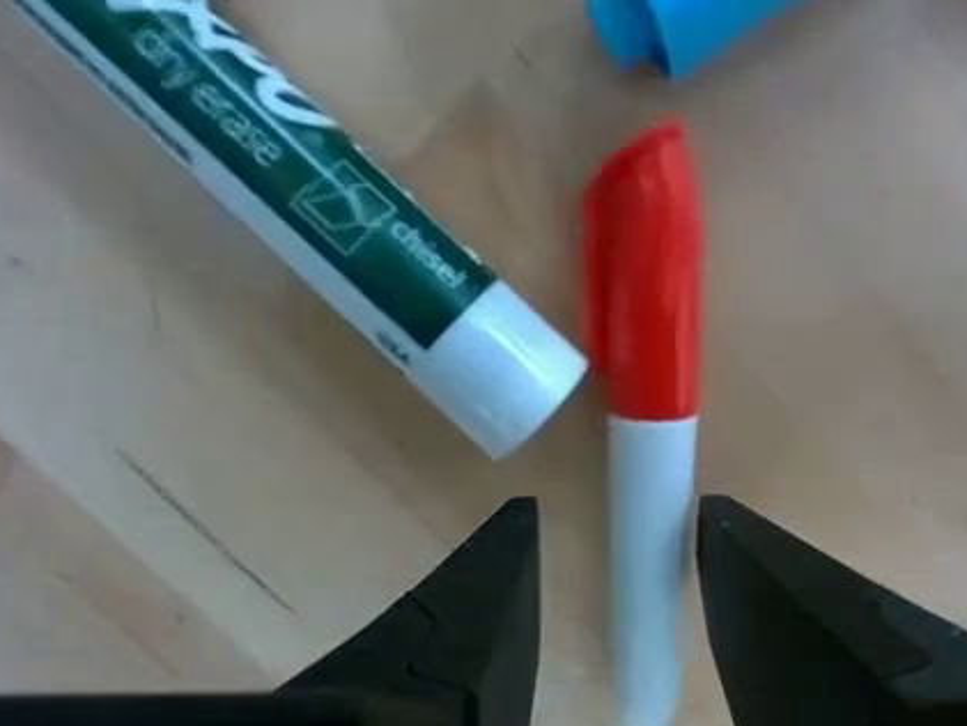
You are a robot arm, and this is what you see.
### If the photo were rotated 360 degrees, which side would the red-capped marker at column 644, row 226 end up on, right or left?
Right

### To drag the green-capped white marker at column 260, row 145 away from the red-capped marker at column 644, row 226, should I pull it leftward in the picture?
Yes

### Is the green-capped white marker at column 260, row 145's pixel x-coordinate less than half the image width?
Yes

